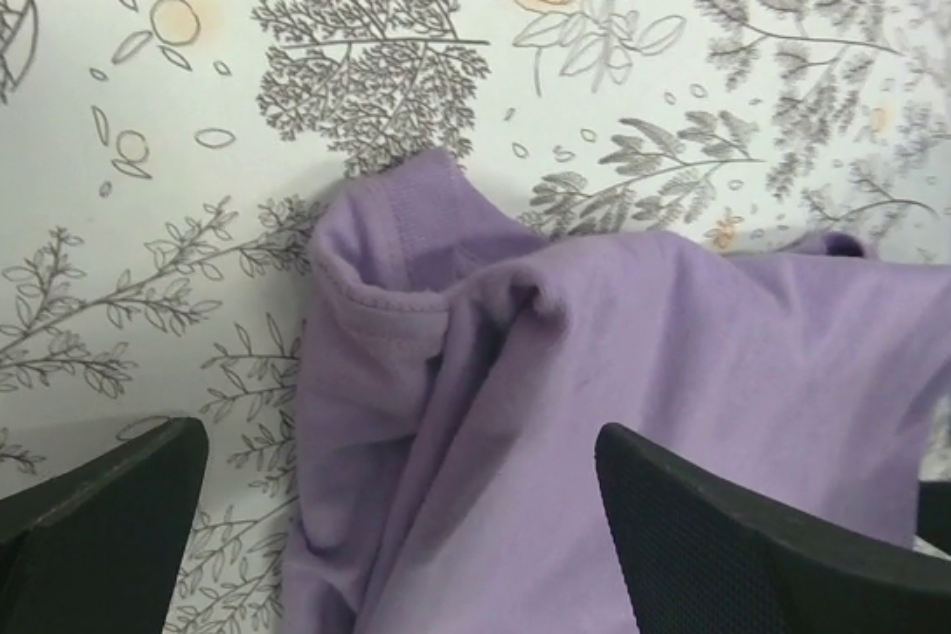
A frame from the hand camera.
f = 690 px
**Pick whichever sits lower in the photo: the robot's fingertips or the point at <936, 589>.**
In the photo, the point at <936, 589> appears lower than the robot's fingertips.

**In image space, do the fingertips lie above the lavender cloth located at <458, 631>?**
Yes.

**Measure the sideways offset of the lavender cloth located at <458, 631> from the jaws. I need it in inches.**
Approximately 0.7 in to the right.

